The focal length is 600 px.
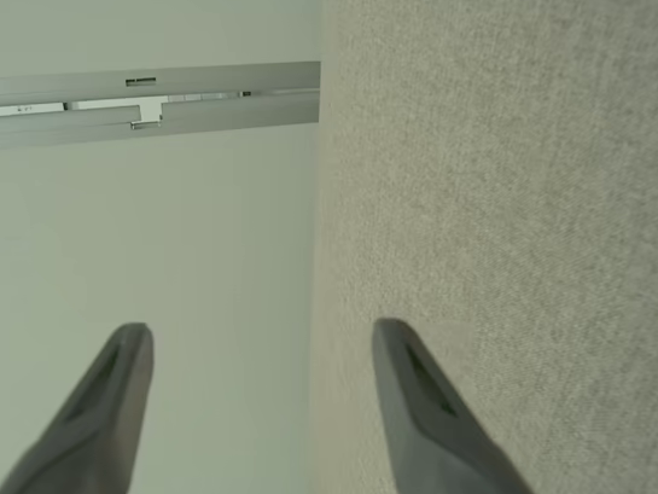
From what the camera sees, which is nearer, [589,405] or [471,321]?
[589,405]

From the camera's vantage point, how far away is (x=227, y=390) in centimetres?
83.2

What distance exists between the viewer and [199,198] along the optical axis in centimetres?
69.7

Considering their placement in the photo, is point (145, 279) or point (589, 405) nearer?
point (589, 405)

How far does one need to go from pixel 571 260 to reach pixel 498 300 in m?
0.034

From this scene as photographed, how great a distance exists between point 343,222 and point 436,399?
0.251 m

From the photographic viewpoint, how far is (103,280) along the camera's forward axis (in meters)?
0.692

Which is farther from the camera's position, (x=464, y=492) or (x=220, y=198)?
(x=220, y=198)

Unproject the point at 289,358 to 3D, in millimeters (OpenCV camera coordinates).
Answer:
(-57, 160, 843)

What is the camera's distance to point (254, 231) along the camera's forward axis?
0.742 meters

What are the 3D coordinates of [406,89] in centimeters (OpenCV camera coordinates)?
(2.9, -6.1, 24.6)

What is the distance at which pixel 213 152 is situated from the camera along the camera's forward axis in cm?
68.2

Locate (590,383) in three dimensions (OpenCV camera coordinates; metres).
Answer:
(0.066, 0.035, 0.159)

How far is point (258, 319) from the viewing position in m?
0.798

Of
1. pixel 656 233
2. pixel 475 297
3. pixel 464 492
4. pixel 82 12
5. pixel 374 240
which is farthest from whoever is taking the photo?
pixel 82 12

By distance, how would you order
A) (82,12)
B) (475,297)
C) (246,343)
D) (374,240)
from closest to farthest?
(475,297), (374,240), (82,12), (246,343)

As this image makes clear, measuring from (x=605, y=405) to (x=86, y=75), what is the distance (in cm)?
59.3

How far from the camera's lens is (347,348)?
34.6 cm

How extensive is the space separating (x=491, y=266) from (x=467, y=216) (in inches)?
0.77

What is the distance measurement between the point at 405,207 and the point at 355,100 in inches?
3.25

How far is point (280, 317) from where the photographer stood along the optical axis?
2.656ft

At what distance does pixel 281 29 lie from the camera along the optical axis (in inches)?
26.03

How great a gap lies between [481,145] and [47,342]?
66.0 cm
